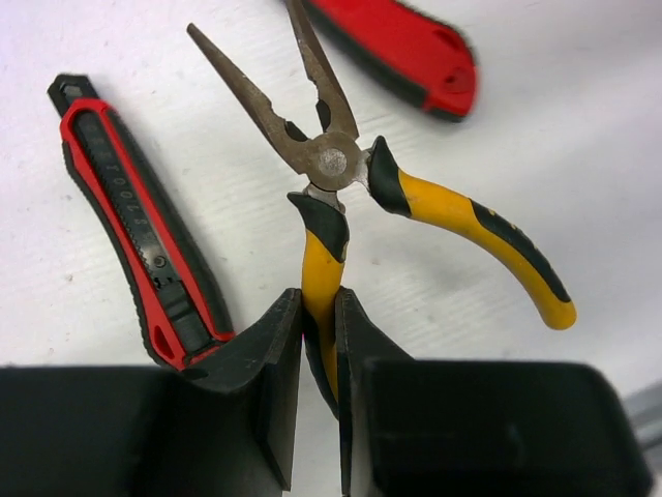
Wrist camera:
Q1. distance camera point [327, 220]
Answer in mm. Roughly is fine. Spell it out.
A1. one hundred thirty millimetres

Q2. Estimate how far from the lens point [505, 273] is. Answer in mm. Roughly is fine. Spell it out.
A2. two hundred eight millimetres

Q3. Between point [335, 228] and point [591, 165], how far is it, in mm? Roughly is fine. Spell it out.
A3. one hundred sixty-four millimetres

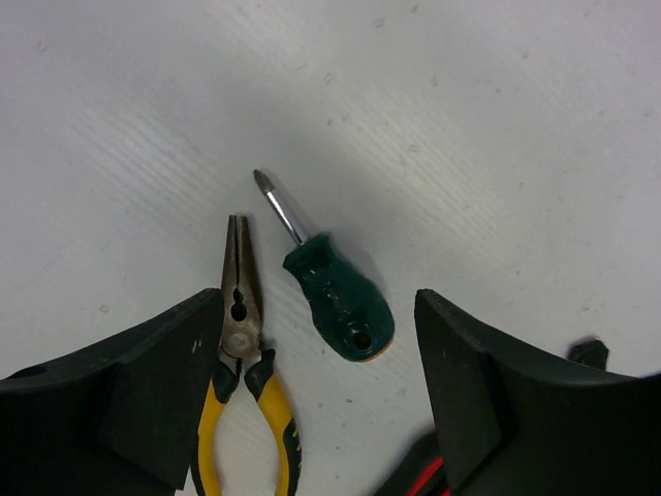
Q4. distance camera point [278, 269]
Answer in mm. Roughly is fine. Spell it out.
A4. one hundred ninety-five millimetres

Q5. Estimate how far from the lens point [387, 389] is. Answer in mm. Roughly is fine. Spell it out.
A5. two hundred sixteen millimetres

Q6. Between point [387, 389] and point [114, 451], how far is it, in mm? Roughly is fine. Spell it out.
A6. one hundred sixty millimetres

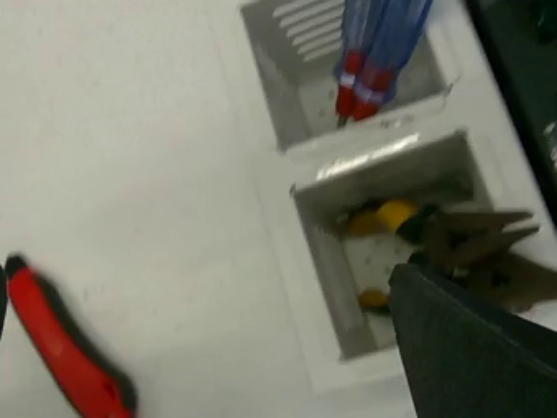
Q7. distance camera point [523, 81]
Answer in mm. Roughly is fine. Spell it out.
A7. two hundred fifty-nine millimetres

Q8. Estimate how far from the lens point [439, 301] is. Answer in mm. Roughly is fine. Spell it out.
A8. one hundred twenty-five millimetres

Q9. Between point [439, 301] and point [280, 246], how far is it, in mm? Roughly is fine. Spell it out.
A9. one hundred fifty-five millimetres

